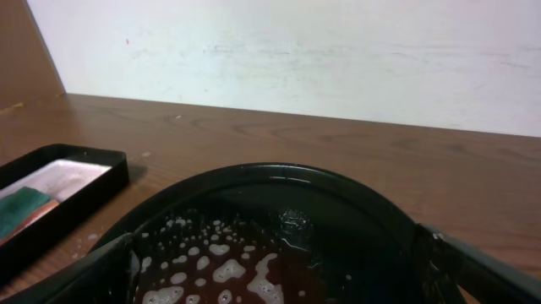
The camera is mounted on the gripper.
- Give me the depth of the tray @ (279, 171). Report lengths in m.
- Approximately 0.411 meters.
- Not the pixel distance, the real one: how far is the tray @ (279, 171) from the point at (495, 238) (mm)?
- Looks like 269 millimeters.
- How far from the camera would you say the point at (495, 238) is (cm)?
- I'd say 30.3 centimeters.
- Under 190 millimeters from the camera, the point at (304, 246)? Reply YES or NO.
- NO
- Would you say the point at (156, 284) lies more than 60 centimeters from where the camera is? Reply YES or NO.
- NO
